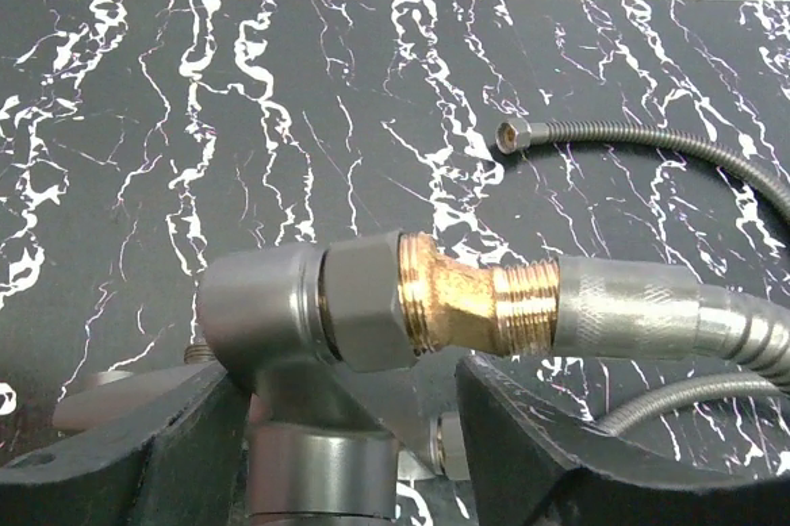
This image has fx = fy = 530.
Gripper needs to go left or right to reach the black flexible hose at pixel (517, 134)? right
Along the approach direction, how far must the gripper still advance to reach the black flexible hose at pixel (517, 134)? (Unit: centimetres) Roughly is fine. 23 cm
